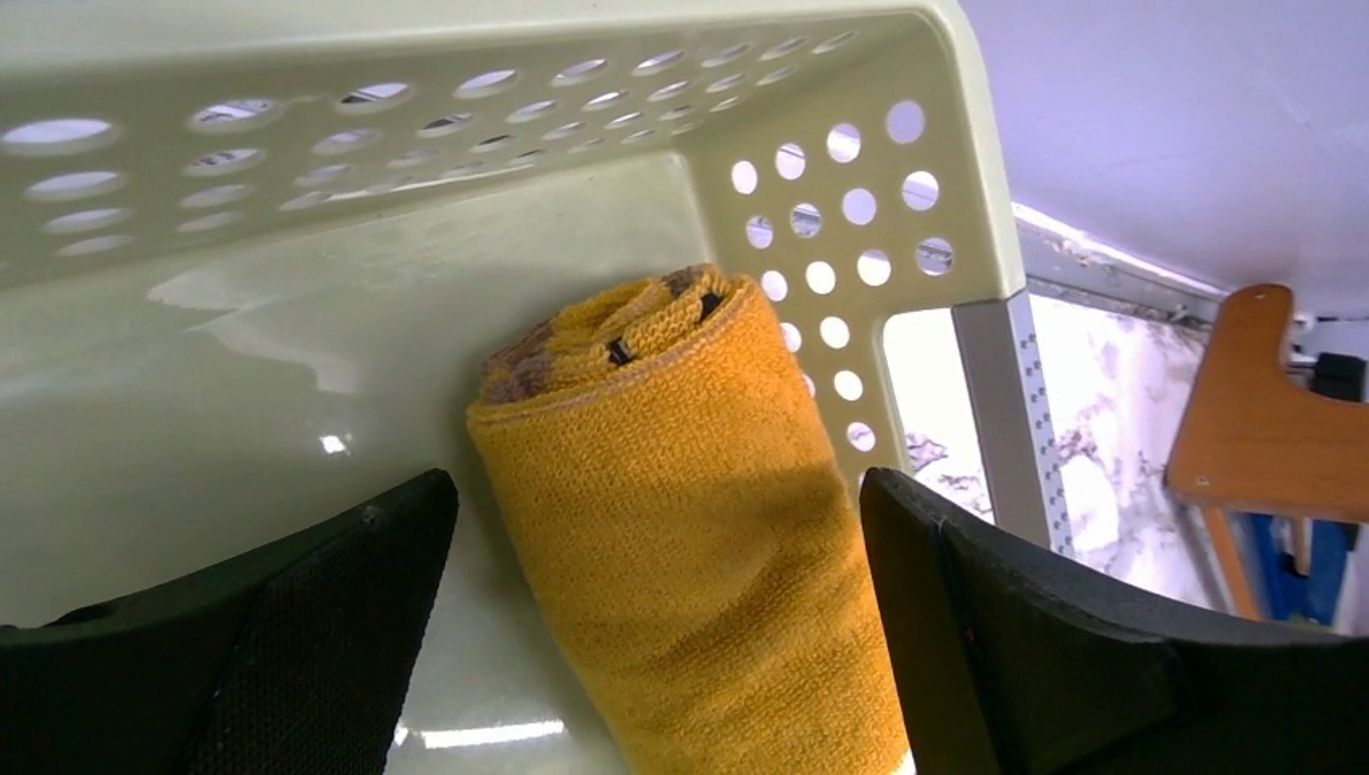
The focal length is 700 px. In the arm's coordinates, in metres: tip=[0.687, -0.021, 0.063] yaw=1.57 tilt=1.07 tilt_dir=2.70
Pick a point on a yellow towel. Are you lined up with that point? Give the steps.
Yellow towel: at (653, 444)
Going straight down, the gripper lands at: (656, 483)
Gap right in the image ~ -0.017 m
Gap up in the image ~ 0.009 m
Image right, in the arm's axes = (cos(yaw), sin(yaw)) = (cos(1.57), sin(1.57)) = (0.001, 1.000)
Image up, in the arm's axes = (-sin(yaw), cos(yaw)) = (-1.000, 0.001)
Move = gap right * image right + gap up * image up = -0.017 * (0.001, 1.000) + 0.009 * (-1.000, 0.001) = (-0.009, -0.017) m
New position = tip + move = (0.687, -0.021) + (-0.009, -0.017) = (0.678, -0.038) m
Distance to move = sqrt((-0.009)**2 + (-0.017)**2) = 0.019 m
Lined up (within 0.02 m)? 0.019 < 0.02, so yes
